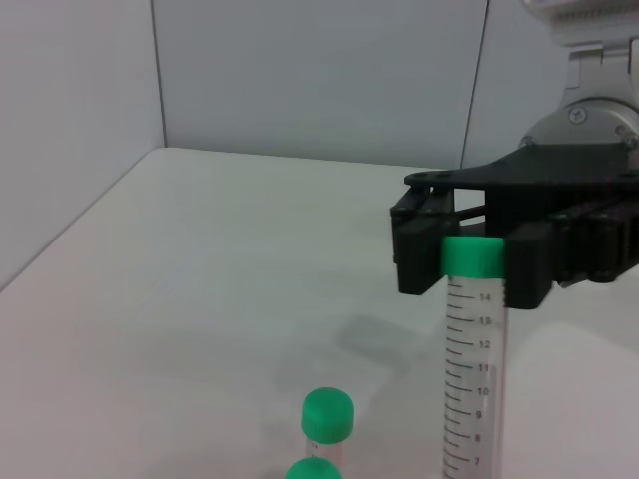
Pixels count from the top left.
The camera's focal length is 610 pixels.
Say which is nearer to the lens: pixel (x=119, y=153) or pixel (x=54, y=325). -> pixel (x=54, y=325)
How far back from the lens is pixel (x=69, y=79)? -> 55.1 centimetres
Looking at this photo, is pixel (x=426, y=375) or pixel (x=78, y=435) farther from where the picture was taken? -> pixel (x=426, y=375)
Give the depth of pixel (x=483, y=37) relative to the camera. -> 68.4 centimetres
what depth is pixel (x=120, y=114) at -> 65.8 centimetres
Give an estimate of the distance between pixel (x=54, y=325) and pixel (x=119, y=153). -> 26.3 centimetres
